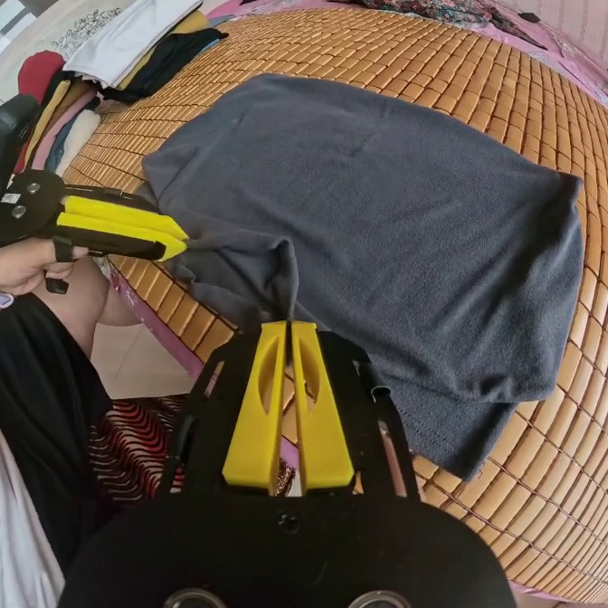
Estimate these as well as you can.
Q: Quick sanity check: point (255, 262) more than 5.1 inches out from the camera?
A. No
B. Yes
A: B
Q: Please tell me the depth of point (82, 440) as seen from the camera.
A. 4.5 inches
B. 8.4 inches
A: B
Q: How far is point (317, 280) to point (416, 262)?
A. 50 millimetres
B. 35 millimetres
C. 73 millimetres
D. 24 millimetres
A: C
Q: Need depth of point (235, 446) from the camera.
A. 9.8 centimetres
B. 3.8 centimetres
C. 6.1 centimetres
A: C
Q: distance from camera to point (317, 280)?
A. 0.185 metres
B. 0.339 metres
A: A
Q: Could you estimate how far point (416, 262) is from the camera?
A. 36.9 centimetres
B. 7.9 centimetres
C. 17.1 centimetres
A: C
